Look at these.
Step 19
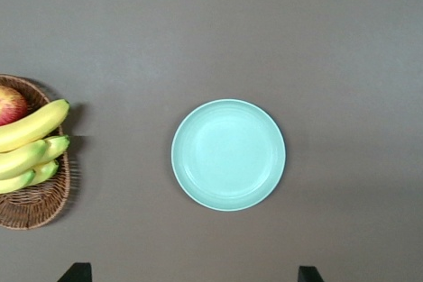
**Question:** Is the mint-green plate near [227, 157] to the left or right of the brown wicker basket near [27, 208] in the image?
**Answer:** right

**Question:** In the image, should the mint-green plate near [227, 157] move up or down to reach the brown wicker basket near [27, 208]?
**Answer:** down

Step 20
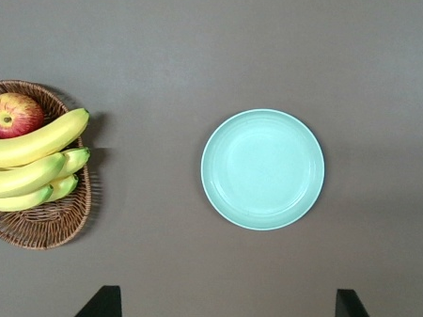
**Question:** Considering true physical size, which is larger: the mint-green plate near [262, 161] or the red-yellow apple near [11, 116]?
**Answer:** mint-green plate

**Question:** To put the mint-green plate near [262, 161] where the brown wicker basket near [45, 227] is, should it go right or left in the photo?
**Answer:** left

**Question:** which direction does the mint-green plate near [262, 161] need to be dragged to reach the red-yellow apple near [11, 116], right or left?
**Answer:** left

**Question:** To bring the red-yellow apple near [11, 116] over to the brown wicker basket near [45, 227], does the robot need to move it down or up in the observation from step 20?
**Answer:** down

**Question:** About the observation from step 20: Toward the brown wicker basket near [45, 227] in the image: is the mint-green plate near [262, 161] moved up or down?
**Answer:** down

